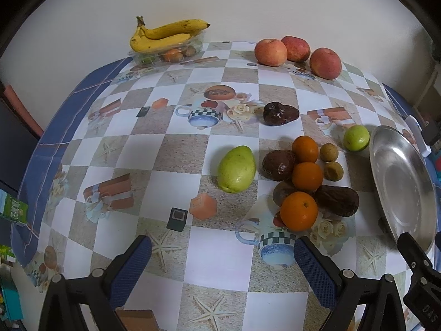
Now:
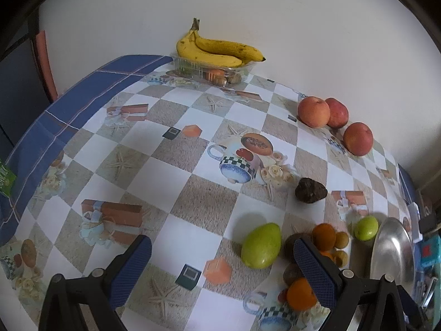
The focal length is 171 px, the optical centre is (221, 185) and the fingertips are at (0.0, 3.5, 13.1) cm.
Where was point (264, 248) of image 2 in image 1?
[234, 166]
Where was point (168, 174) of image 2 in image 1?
[146, 141]
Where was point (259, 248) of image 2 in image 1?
[229, 168]
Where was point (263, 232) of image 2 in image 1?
[232, 154]
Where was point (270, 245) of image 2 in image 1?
[238, 162]
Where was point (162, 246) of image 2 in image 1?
[150, 199]
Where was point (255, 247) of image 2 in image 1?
[225, 168]
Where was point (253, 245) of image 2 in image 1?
[224, 167]
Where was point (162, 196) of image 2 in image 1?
[143, 160]
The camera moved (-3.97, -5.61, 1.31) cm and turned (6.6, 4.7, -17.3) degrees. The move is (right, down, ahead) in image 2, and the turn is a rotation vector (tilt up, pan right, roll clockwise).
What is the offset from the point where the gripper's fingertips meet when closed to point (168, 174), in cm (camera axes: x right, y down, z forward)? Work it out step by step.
Match in image 1: (146, 141)
Lens distortion: too large to triangulate
Depth by eye ≈ 21.4 cm
Right of the camera ≈ -6.8 cm
Down from the camera ≈ -1.5 cm
Offset = (right, down, depth) - fingertips = (-6.8, -1.5, 21.4) - (0.0, 3.5, 13.1) = (-6.8, -5.0, 8.3) cm
Would the fingertips close on that exact spot? no
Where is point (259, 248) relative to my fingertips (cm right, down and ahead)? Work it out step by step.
Match in image 1: (229, 168)
Lens distortion: too large to triangulate
Depth by eye ≈ 15.1 cm
Right of the camera ≈ 3.6 cm
Down from the camera ≈ 5.9 cm
Offset = (right, down, depth) - fingertips = (3.6, 5.9, 15.1) - (0.0, 3.5, 13.1) = (3.6, 2.4, 2.0) cm
Would the fingertips close on that exact spot? no
